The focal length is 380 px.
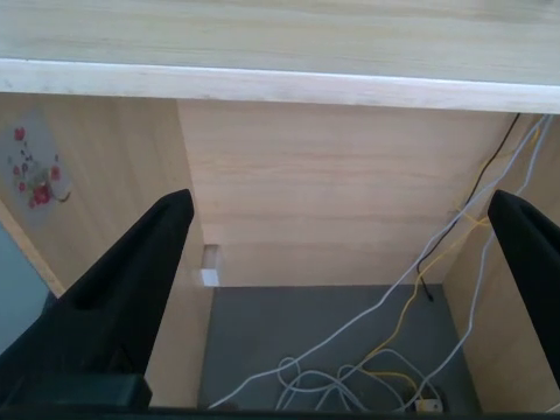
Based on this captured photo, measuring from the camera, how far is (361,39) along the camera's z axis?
0.779 ft

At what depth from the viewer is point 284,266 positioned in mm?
1089

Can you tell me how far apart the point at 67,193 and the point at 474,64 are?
360 mm

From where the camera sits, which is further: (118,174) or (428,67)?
(118,174)

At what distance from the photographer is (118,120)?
479 mm

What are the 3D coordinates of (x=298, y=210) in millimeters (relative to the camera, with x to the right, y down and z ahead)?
(42, 6, 930)

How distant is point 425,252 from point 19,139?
974 millimetres

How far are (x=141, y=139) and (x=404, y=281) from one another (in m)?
0.89

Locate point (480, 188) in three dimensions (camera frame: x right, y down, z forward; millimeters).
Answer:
(474, -49, 882)

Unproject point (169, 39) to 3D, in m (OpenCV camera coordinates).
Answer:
(-0.063, -0.098, 0.230)

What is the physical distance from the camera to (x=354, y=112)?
0.75m

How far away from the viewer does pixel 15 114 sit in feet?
1.02

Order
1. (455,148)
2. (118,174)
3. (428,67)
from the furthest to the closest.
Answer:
(455,148), (118,174), (428,67)

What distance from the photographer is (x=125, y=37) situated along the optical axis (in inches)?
9.05

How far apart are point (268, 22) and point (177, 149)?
1.684 feet

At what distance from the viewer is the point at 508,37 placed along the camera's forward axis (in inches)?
9.84

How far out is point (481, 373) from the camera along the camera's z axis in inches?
37.86

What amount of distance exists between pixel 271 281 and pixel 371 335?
32.7cm

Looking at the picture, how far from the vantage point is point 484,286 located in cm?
93.8

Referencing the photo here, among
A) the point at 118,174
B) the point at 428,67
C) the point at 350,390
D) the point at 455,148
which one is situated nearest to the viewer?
the point at 428,67

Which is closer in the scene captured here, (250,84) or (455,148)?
(250,84)

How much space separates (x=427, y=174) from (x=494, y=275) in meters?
0.31
